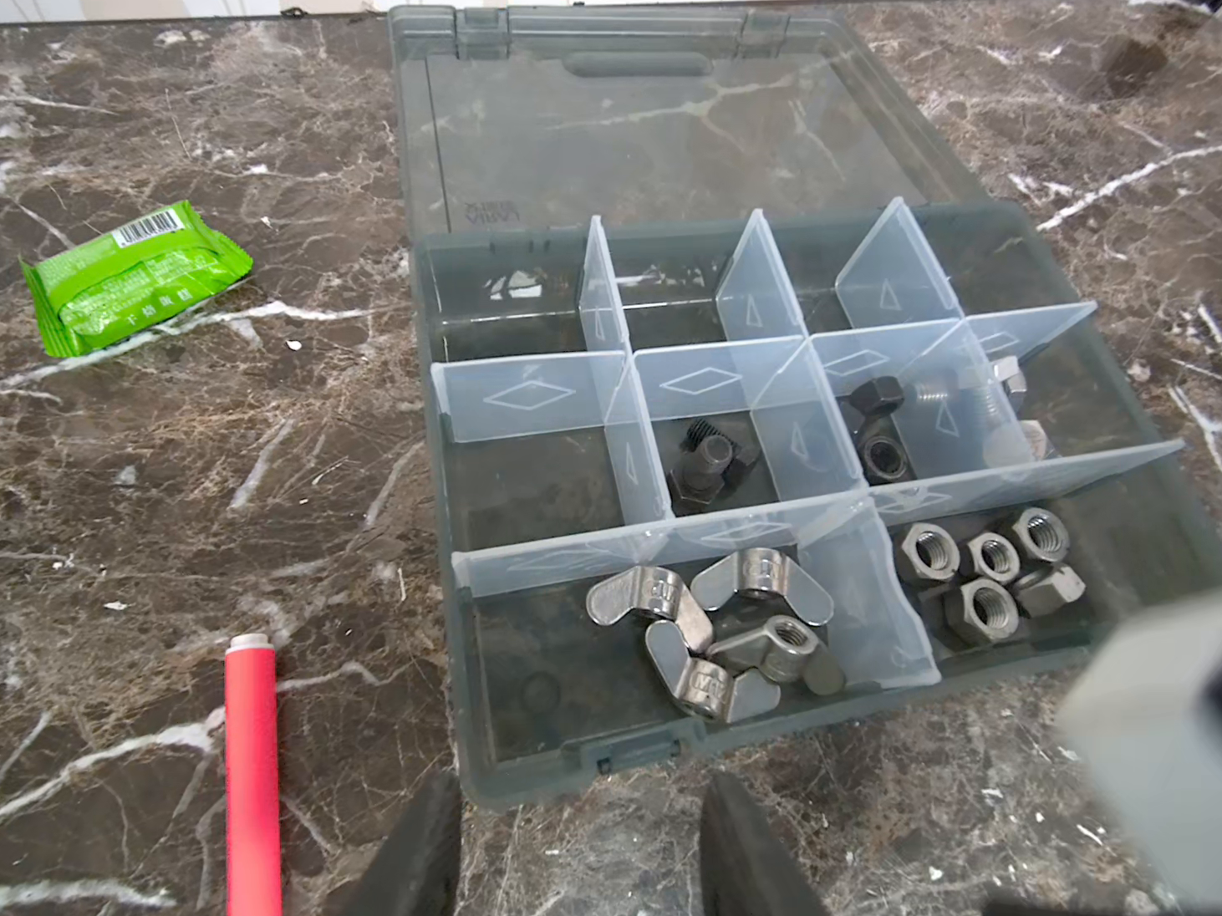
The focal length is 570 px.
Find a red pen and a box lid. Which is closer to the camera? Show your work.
Red pen: pixel (252, 813), depth: about 18.3 cm
Box lid: pixel (651, 118), depth: about 34.4 cm
Comparison: 18.3 < 34.4
Answer: red pen
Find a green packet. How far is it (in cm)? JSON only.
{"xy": [131, 278], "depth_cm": 24.0}
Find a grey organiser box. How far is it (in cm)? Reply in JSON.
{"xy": [639, 757], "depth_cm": 17.1}
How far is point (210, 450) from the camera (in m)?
0.237
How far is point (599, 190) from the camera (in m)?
0.317
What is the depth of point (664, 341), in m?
0.281
